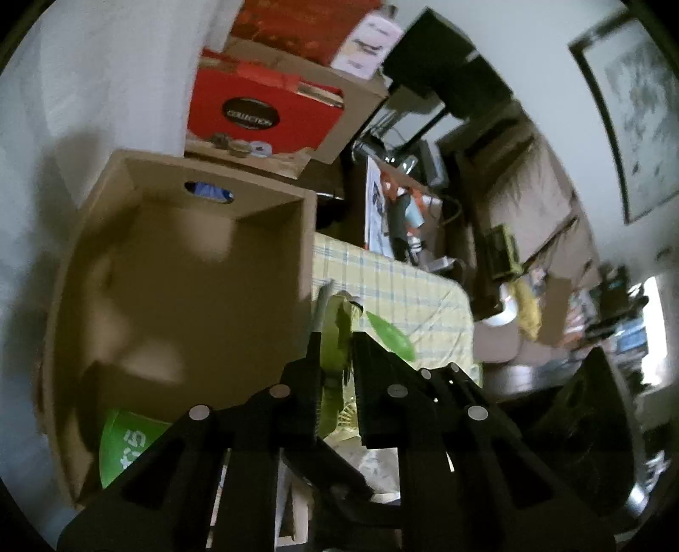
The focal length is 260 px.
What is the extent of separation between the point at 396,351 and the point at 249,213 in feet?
0.92

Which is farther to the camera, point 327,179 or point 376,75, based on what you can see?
point 327,179

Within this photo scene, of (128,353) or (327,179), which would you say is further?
(327,179)

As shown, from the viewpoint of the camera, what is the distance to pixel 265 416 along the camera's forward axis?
0.07m

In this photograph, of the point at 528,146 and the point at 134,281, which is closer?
the point at 134,281

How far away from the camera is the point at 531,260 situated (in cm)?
111.6

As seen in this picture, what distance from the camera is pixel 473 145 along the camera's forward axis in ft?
2.91

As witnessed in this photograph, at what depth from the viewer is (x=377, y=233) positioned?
0.66 metres

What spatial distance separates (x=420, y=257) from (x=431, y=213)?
164mm

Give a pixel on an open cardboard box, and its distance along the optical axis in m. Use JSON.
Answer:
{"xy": [221, 178], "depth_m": 0.234}

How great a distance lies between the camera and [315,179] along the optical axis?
0.65 meters

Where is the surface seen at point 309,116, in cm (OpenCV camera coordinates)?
(-5.3, -30.0, 43.6)

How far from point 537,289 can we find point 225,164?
136.6cm

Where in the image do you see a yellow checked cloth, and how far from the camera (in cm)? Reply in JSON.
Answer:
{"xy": [403, 289], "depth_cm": 42.6}

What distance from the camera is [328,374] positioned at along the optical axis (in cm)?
10.0

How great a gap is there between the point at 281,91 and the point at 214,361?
434 mm

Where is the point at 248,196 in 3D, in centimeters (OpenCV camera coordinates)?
(-9.7, -8.3, 26.3)

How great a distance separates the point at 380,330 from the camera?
373 mm

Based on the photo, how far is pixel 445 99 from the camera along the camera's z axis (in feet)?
2.17
